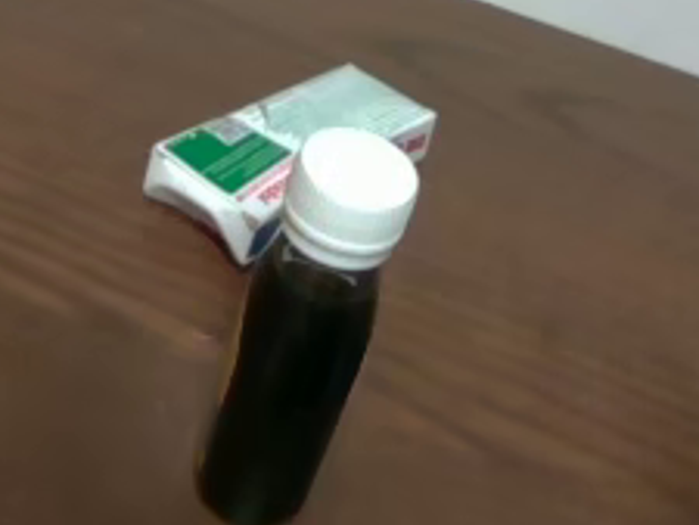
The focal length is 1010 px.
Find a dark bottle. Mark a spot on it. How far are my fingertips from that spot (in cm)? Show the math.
Where the fingertips would meet: at (339, 474), depth ≈ 9.5 cm
Dark bottle: at (352, 187), depth ≈ 23.0 cm
Forward = object depth - fingertip depth = 23.0 - 9.5 = 13.5 cm
Right of the fingertips ≈ 0.2 cm
Down from the fingertips ≈ -1.8 cm
Total distance = sqrt(forward^2 + right^2 + down^2) = sqrt(13.5^2 + 0.2^2 + (-1.8)^2) = 13.6 cm
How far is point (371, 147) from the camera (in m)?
0.243
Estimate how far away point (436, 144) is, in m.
0.470
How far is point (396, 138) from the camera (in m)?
0.410
